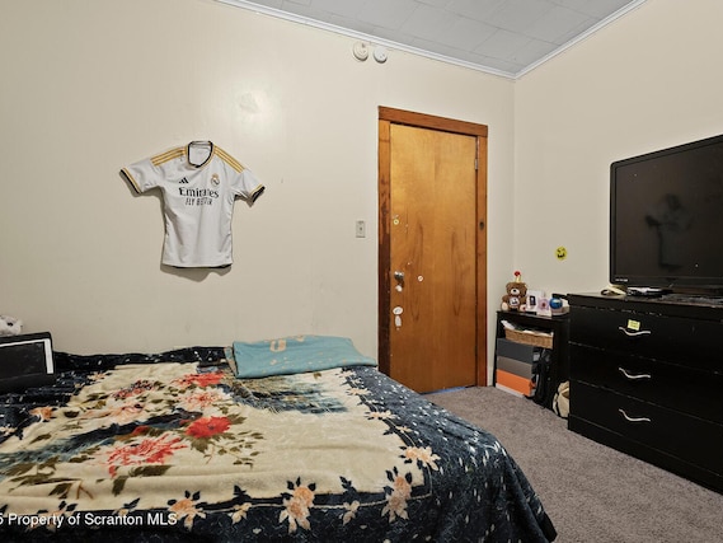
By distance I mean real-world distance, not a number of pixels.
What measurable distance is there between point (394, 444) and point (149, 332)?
169 cm

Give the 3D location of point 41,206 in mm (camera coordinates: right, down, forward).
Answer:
(-1630, -329, 1961)

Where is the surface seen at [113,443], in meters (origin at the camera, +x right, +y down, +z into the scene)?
(-0.74, 0.51, 1.15)

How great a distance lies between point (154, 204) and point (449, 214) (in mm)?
2037

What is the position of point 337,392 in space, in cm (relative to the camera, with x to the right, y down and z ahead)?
(-10, 50, 158)

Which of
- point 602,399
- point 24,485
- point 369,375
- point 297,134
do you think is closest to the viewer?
point 24,485

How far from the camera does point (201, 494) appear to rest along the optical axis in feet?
2.92

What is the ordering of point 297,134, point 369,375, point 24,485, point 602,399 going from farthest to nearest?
point 297,134 → point 602,399 → point 369,375 → point 24,485

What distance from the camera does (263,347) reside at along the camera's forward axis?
2.13 metres

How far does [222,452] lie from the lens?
109cm

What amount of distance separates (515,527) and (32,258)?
7.87 feet

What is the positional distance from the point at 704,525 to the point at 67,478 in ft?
7.05

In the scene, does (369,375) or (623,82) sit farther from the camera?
(623,82)

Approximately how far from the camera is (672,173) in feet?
6.60

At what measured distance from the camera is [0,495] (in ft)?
2.86

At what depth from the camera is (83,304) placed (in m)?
2.04

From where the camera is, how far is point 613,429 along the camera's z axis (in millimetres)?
2055

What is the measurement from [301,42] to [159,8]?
32.3 inches

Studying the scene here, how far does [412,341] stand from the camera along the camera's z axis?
9.46 ft

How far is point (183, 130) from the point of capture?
2.22 meters

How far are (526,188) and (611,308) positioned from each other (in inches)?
55.3

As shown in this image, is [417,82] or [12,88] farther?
[417,82]

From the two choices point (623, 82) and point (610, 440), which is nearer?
point (610, 440)
